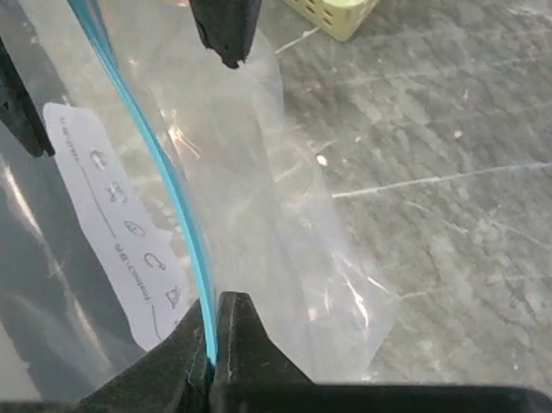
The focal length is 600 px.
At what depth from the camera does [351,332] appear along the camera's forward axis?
1.323 ft

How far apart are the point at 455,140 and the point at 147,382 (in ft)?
1.210

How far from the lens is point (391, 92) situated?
16.67 inches

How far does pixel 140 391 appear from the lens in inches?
3.17

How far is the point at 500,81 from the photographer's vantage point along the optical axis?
1.385ft

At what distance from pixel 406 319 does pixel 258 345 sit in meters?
0.321

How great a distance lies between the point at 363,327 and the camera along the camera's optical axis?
15.88 inches

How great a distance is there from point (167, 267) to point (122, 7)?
195 mm

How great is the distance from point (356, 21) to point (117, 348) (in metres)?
0.272

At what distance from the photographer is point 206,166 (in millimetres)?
421

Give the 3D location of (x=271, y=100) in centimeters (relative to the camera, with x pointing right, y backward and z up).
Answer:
(-0.4, -42.5, 7.5)

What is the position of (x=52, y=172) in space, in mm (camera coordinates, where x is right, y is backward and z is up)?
(-161, -421, 24)

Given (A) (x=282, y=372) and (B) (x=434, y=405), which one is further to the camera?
(A) (x=282, y=372)

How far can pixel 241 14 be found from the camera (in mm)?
131

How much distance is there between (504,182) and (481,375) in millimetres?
131

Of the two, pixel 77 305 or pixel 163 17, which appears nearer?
pixel 77 305

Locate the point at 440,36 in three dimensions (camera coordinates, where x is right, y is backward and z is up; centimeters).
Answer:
(11.5, -42.7, 12.0)

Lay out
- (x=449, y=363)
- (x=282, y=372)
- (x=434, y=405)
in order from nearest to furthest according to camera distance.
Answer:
(x=434, y=405), (x=282, y=372), (x=449, y=363)

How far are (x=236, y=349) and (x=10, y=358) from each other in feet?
1.198

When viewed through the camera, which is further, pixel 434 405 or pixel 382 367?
pixel 382 367

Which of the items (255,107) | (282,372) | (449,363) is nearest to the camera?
(282,372)

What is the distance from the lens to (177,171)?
0.418 meters

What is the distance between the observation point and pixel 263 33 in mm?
432
